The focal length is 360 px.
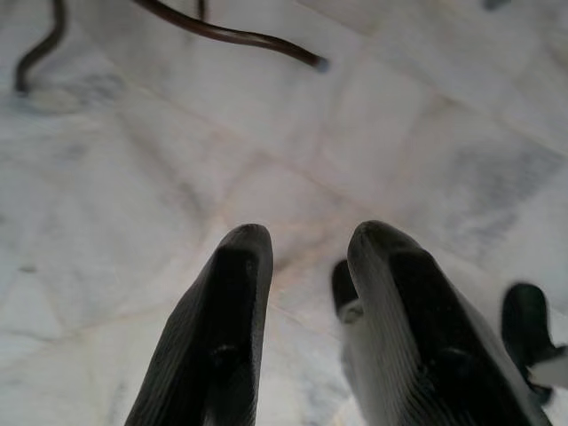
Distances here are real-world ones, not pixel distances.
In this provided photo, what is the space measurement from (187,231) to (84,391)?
1.209ft

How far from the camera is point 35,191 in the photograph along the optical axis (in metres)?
0.789

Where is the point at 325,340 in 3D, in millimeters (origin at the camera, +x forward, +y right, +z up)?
(650, 68, -229)

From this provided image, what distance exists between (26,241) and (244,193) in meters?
0.497

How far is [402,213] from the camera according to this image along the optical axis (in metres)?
0.657

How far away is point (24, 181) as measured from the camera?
79.5 centimetres

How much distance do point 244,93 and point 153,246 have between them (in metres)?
0.355

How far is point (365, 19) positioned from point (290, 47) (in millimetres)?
216

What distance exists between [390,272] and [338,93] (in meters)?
0.683

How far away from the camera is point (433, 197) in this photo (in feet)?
2.153

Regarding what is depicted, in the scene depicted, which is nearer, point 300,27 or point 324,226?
point 324,226

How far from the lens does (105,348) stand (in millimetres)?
690

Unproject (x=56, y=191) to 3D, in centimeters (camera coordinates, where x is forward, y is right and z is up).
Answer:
(78.2, -50.5, 4.9)

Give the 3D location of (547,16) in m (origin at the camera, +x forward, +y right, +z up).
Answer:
(0.808, 0.584, 0.444)

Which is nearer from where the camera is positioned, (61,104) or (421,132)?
(421,132)

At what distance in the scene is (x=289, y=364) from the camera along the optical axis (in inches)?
25.65

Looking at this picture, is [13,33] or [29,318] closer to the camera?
[29,318]

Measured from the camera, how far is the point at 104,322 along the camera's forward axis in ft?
2.282

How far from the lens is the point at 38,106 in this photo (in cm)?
80.4

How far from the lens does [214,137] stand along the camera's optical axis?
0.725 m

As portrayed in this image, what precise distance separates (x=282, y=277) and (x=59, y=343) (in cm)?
46.2
